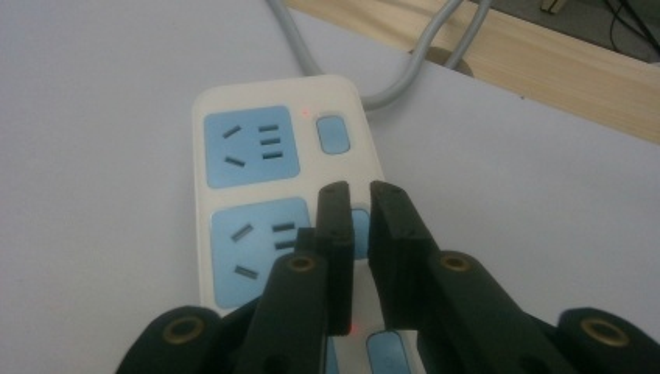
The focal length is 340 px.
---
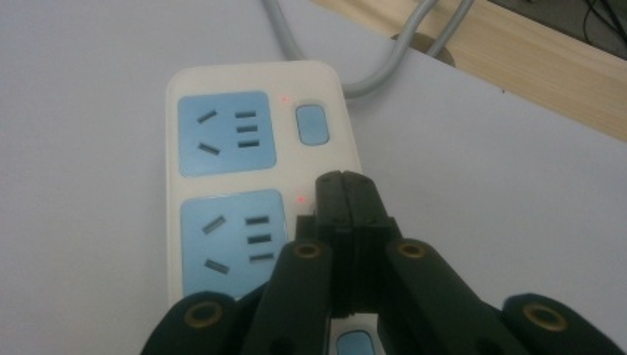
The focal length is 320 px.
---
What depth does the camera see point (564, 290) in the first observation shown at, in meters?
About 0.146 meters
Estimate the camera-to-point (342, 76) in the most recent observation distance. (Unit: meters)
About 0.173 meters
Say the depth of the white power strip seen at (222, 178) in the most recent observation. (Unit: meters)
About 0.114 meters
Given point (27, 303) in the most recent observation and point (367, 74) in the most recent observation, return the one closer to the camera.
Point (27, 303) in the most recent observation
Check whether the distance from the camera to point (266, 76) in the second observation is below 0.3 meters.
Yes
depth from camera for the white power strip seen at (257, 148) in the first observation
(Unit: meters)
About 0.132 meters
